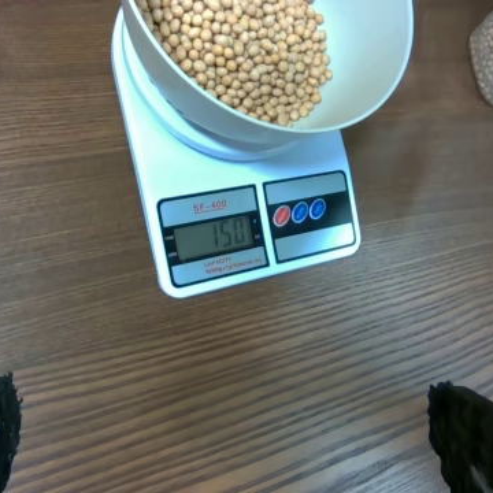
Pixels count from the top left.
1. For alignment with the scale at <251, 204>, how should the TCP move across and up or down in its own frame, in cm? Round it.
The alignment correction needed for the scale at <251, 204> in the gripper frame is 1 centimeter right and 3 centimeters down.
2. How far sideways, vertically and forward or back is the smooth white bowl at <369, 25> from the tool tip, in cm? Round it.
8 centimeters right, 8 centimeters up and 24 centimeters forward, relative to the hand.
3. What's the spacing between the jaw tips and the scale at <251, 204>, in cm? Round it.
approx 21 centimeters
